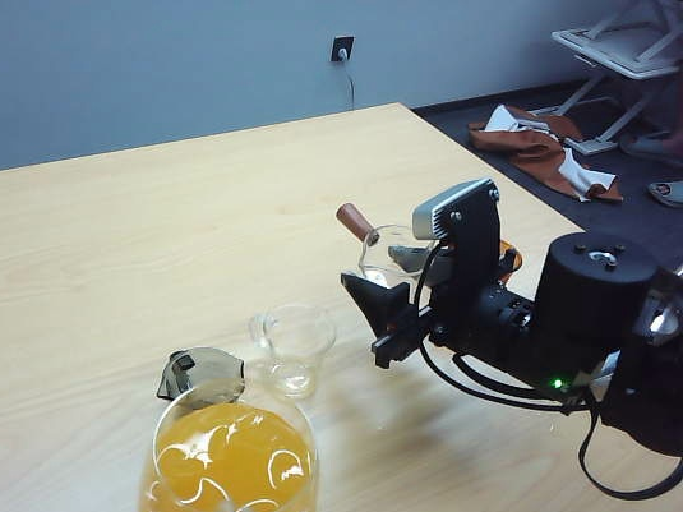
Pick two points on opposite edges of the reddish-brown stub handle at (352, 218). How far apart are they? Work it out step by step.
Physical span ≈ 3.6 cm
Endpoints: (340, 206), (367, 233)
Apparent span = √((367 − 340)² + (233 − 206)²) = 38 px
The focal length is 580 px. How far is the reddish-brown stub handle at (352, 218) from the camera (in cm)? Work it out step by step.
Depth = focal length × physical span / apparent span = 580 × 3.6 / 38 = 54.9 cm
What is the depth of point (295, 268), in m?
0.619
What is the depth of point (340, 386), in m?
0.510
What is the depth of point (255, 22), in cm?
201.1
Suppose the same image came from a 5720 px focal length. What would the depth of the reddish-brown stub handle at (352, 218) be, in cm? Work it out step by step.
Depth = focal length × physical span / apparent span = 5720 × 3.6 / 38 = 541.9 cm
